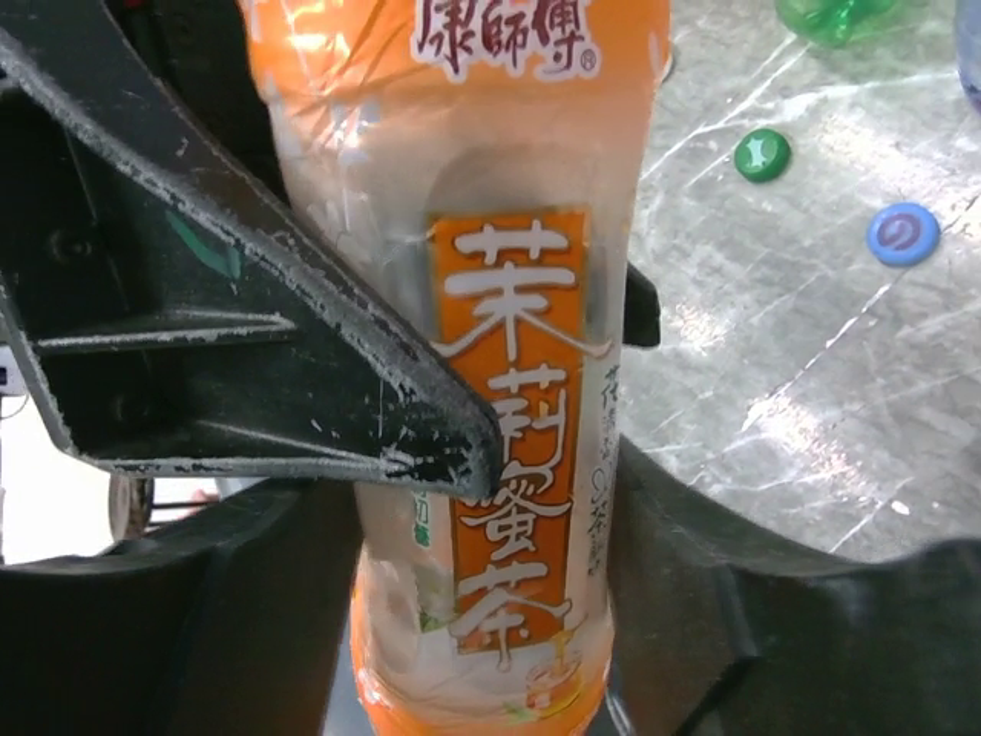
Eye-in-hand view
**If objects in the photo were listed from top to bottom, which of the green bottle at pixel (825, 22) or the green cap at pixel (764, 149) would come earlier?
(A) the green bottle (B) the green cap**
(A)

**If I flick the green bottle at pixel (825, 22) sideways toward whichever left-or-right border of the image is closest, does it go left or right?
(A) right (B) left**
(A)

